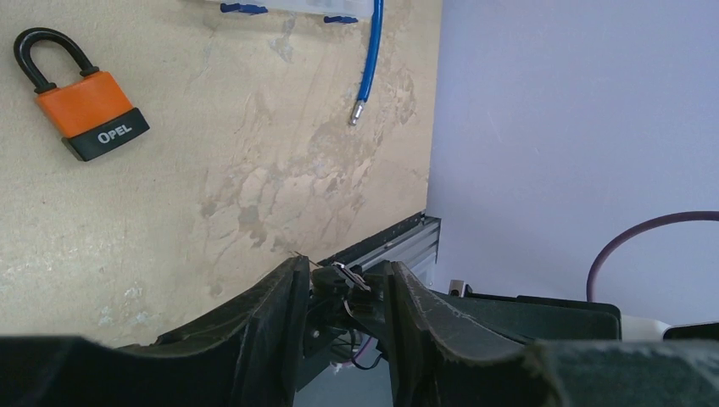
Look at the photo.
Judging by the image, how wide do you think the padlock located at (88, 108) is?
39mm
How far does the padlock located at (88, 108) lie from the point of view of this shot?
216mm
